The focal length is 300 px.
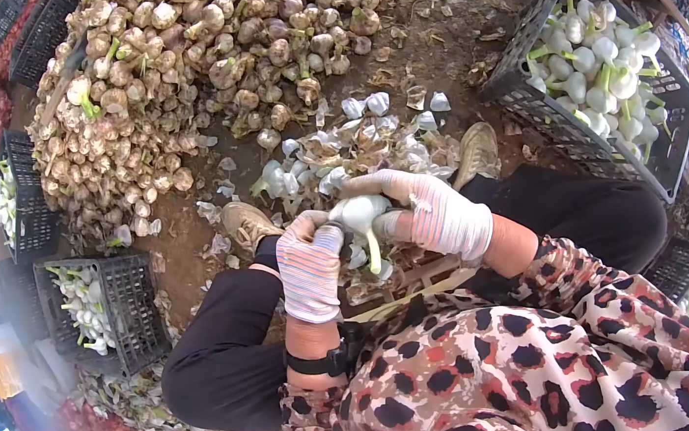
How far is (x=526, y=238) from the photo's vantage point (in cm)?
28.4

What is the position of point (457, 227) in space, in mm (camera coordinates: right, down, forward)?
(111, 13, 284)

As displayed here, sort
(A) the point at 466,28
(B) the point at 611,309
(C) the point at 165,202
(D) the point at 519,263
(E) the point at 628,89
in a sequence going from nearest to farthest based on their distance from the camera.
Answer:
(B) the point at 611,309 → (D) the point at 519,263 → (E) the point at 628,89 → (A) the point at 466,28 → (C) the point at 165,202

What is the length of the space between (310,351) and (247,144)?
0.56 meters

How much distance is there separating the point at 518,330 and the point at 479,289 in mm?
134

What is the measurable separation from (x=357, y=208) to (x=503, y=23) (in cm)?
68.8

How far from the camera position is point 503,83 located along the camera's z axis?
0.46 metres

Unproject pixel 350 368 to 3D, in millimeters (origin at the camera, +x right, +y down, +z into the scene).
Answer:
(1, 200, 361)

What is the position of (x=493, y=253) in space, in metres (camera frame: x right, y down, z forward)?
(0.154, 0.042, 0.287)

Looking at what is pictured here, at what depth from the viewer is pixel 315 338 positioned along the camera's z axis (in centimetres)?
32.4

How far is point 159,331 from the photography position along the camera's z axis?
736 millimetres

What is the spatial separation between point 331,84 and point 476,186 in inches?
16.17

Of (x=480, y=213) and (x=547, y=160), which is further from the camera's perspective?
(x=547, y=160)

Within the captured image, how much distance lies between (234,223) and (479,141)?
0.60 metres

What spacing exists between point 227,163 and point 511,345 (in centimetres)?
73.2

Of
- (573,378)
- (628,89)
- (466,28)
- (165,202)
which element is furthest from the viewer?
(165,202)

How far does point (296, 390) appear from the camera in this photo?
1.052 ft

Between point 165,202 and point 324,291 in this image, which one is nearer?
point 324,291

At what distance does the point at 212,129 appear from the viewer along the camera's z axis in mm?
724

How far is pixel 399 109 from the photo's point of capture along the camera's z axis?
26.36 inches

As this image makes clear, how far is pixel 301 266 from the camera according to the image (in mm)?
315

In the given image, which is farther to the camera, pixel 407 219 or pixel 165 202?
pixel 165 202

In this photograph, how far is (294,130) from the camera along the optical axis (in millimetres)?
686
